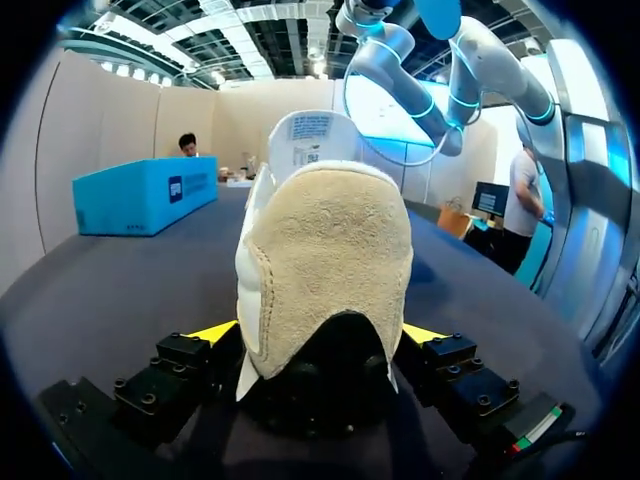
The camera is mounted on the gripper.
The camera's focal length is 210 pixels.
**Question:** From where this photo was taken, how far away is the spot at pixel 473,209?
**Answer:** 207.6 cm

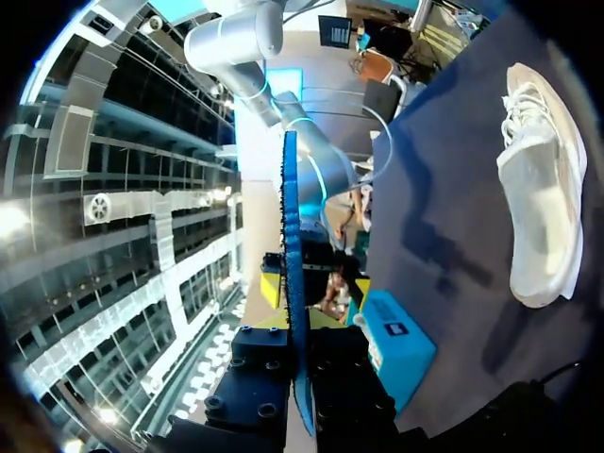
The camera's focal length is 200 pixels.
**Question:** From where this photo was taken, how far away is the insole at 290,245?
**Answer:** 8.2 cm

